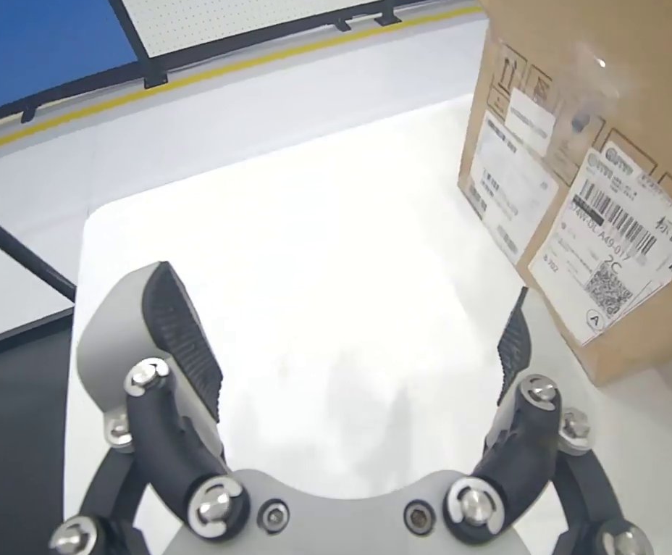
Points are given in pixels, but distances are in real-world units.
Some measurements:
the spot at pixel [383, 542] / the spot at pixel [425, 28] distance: 2.7 metres.
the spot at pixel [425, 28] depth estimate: 2.1 metres.
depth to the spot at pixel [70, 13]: 1.6 metres.
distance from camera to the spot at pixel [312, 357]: 0.3 metres.
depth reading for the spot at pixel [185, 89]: 1.9 metres.
